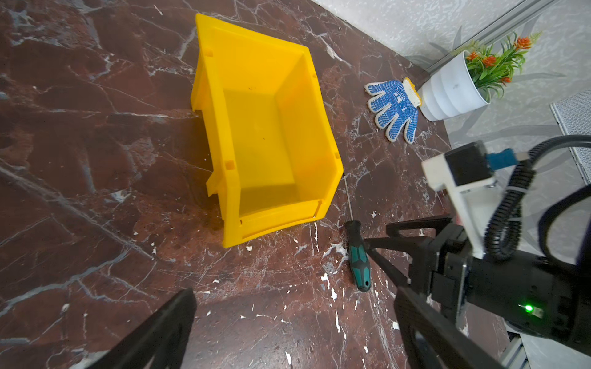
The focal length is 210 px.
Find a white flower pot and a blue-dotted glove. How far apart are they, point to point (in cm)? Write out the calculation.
White flower pot: at (450, 95), depth: about 47.8 cm
Blue-dotted glove: at (395, 101), depth: about 47.0 cm
Gap in the image plane: about 13.3 cm
Depth gap = 47.8 - 47.0 = 0.8 cm
Straight-line distance = sqrt(gap in the image plane^2 + depth gap^2) = sqrt(13.3^2 + 0.8^2) = 13.3 cm
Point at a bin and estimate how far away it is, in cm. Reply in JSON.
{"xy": [274, 180], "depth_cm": 25.9}
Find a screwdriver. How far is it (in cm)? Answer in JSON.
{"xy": [358, 258], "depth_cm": 27.3}
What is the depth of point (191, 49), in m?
0.243
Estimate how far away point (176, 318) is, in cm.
8.1
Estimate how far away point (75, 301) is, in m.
0.148
